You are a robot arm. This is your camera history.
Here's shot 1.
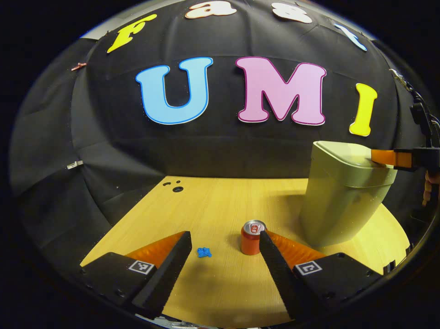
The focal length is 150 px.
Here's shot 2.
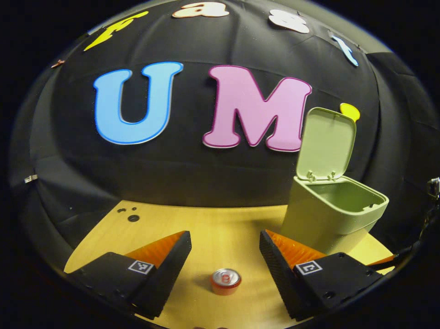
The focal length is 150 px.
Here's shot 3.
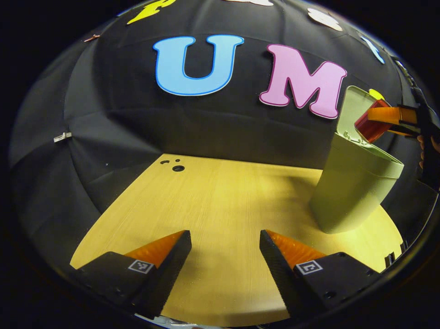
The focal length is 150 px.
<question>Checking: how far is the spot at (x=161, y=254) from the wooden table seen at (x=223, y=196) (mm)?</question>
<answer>~395 millimetres</answer>
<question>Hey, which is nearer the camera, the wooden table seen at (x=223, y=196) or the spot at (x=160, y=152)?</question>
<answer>the wooden table seen at (x=223, y=196)</answer>
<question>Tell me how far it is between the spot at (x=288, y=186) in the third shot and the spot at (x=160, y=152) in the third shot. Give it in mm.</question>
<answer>~635 millimetres</answer>
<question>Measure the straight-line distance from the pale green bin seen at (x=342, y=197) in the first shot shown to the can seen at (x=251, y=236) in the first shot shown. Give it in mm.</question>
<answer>~213 millimetres</answer>
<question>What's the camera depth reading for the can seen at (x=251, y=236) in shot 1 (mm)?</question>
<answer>~275 millimetres</answer>
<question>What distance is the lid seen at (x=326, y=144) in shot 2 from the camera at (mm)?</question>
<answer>~294 millimetres</answer>
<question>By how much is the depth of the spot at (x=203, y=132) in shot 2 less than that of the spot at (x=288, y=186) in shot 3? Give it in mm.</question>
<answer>102 millimetres</answer>
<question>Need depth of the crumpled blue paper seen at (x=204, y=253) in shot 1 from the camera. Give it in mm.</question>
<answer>~327 millimetres</answer>
